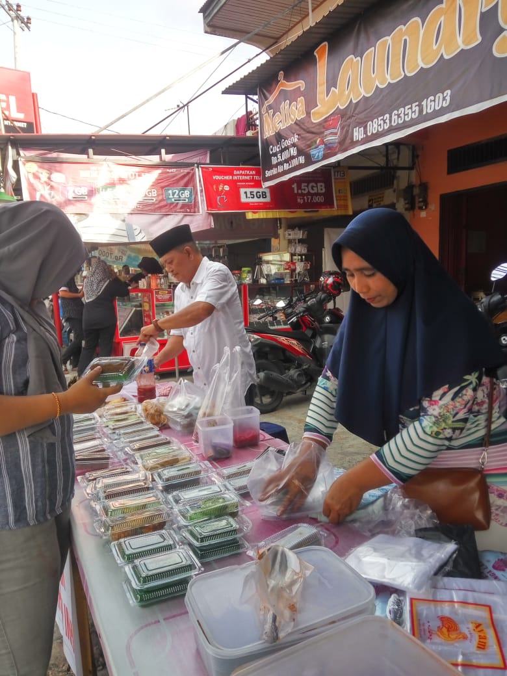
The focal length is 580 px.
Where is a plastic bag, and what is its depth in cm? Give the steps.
Pixel: (400, 560)
Endpoints: (346, 560), (446, 560)
Span in pixels = 446 - 346 = 100 px
Physical span ≈ 19.2 cm
Distance from the camera = focal length · physical span / span in pixels = 580 · 19.2 / 100 = 111.4 cm
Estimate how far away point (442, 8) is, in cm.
286.3
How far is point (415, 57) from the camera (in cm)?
310.1
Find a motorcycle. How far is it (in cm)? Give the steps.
Pixel: (296, 344)
Endpoints: (258, 407), (338, 272)
Span in pixels = √((338 - 258)² + (407 - 272)²) = 157 px
Physical span ≈ 128.2 cm
Distance from the camera = focal length · physical span / span in pixels = 580 · 128.2 / 157 = 473.6 cm
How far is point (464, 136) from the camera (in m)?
4.777
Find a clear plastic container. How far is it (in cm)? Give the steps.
Pixel: (162, 569)
Endpoints: (128, 578), (196, 559)
Span in pixels = √((196 - 128)² + (578 - 559)²) = 71 px
Physical span ≈ 13.9 cm
Distance from the camera = focal length · physical span / span in pixels = 580 · 13.9 / 71 = 113.5 cm
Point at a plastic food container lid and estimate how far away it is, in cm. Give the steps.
Pixel: (243, 618)
Endpoints: (190, 618), (372, 585)
Span in pixels = √((372 - 190)² + (618 - 585)²) = 185 px
Physical span ≈ 30.2 cm
Distance from the camera = focal length · physical span / span in pixels = 580 · 30.2 / 185 = 94.7 cm
